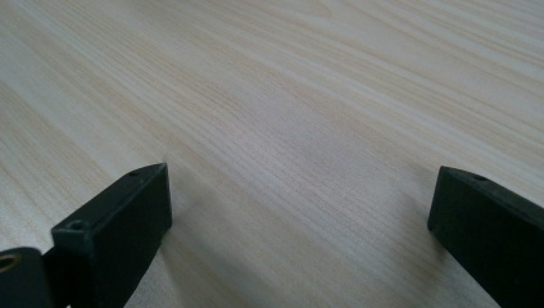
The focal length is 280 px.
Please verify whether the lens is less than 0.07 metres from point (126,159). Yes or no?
no
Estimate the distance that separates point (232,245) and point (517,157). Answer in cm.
11.7 centimetres
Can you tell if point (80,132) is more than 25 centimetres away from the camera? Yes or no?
no
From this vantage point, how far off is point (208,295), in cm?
8.9 centimetres
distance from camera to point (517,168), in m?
0.109 metres
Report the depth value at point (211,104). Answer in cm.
12.3 centimetres
